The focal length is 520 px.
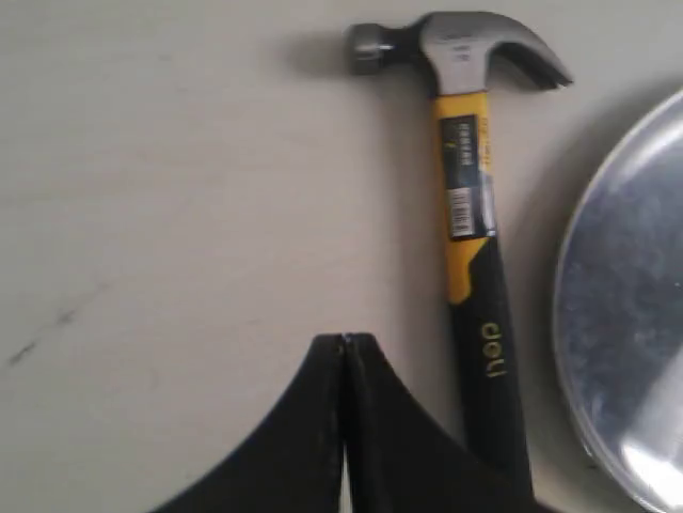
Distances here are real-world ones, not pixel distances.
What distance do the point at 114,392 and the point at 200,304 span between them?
0.198 feet

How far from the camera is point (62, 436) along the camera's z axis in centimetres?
26.4

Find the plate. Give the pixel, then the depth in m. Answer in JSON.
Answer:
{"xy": [630, 322], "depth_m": 0.294}

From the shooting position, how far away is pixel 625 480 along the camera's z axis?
287 millimetres

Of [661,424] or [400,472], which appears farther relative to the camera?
[661,424]

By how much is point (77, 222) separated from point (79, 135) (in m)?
0.04

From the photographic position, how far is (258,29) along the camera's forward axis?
0.27m

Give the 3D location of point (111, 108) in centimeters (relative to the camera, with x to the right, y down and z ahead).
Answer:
(-11.2, -6.1, 26.0)

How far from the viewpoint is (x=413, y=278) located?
11.09 inches

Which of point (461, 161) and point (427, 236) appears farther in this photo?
point (427, 236)

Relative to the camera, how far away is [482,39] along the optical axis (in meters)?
0.26

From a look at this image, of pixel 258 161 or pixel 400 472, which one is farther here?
pixel 258 161

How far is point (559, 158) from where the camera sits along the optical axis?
289 millimetres

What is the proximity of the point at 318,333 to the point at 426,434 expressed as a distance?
20.3cm

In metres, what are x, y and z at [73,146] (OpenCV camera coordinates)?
(-0.130, -0.042, 0.259)

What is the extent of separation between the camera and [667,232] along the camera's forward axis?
295mm

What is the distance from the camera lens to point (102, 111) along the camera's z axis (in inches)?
10.23

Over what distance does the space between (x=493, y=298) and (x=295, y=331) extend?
4.01 inches

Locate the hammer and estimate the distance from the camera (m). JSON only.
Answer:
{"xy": [475, 214], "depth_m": 0.255}
